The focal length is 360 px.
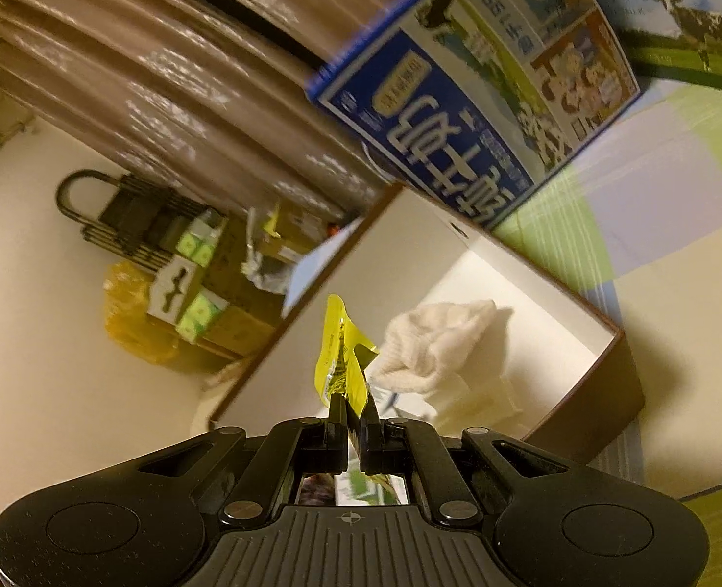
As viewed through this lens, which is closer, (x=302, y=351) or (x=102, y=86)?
(x=302, y=351)

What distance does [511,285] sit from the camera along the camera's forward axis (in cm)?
31.4

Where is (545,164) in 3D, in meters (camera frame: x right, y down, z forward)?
(0.185, -0.131, 0.319)

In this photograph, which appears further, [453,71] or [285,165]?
[285,165]

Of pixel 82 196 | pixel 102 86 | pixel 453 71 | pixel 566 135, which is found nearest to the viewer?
pixel 453 71

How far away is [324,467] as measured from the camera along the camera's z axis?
9.1cm

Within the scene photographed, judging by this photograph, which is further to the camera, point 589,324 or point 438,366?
point 438,366

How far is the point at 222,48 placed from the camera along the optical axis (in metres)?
1.07

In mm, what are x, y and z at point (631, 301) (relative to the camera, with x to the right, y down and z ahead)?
(202, 3, 219)

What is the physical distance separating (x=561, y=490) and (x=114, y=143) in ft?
6.97

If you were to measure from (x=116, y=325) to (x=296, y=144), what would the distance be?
1.11 meters

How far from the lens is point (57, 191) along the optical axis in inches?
54.11

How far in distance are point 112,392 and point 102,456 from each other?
305 mm

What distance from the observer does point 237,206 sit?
1808 millimetres

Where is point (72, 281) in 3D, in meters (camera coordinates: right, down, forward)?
(-1.355, -0.082, 1.334)

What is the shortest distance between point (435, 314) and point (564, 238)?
14.1 centimetres

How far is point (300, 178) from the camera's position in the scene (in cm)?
167.8

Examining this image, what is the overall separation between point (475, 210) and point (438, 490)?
0.32m

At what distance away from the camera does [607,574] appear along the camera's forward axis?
0.106ft

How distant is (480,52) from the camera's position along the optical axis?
0.794 feet

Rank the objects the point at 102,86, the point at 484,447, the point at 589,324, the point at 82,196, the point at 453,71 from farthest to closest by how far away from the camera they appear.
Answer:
the point at 82,196 > the point at 102,86 > the point at 453,71 > the point at 589,324 > the point at 484,447

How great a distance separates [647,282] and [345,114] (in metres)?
0.27

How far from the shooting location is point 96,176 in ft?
5.08
